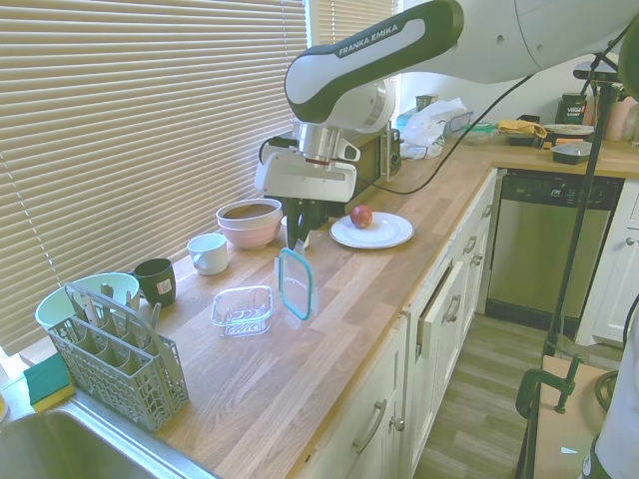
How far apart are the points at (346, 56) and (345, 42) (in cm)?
1.8
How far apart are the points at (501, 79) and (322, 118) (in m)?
0.23
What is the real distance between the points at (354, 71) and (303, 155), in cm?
21.6
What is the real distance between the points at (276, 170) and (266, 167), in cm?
1.7
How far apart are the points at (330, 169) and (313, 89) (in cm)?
21.3
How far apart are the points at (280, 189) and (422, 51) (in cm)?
32.2
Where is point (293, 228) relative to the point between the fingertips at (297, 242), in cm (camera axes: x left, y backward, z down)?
0.7, 1.5, -2.8
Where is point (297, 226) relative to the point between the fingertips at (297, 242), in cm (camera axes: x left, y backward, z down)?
-0.1, 2.6, -3.1
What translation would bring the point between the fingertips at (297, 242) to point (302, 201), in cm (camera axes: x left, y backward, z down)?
-1.1, 3.7, -7.6
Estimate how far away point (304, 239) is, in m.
0.74
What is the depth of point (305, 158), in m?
0.68
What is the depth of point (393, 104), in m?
0.60
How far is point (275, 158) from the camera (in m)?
0.65
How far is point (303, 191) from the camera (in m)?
0.70
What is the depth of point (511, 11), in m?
0.39
